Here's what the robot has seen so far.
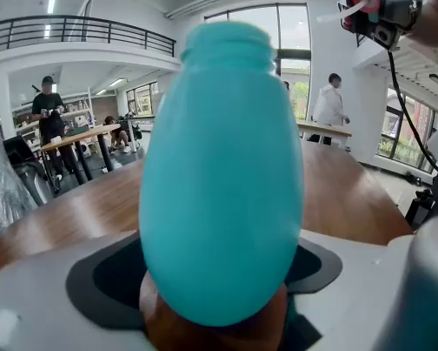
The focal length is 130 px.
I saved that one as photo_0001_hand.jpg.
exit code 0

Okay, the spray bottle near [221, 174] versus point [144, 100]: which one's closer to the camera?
spray bottle near [221, 174]
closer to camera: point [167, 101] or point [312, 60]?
point [167, 101]
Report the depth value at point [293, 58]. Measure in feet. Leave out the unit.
8.6
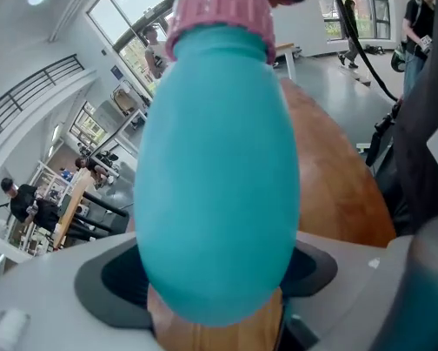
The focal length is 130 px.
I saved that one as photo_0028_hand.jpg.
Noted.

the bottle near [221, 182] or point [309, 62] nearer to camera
bottle near [221, 182]
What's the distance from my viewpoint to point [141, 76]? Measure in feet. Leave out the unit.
10.2
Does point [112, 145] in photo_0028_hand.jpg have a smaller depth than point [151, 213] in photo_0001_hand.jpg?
no
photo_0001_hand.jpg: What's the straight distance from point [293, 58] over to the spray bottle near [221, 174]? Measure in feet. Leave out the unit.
15.3
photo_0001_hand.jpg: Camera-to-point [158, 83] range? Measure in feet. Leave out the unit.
14.5
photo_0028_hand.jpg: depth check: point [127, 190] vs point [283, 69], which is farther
point [283, 69]
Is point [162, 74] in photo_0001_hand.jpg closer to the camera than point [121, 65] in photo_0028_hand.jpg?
no
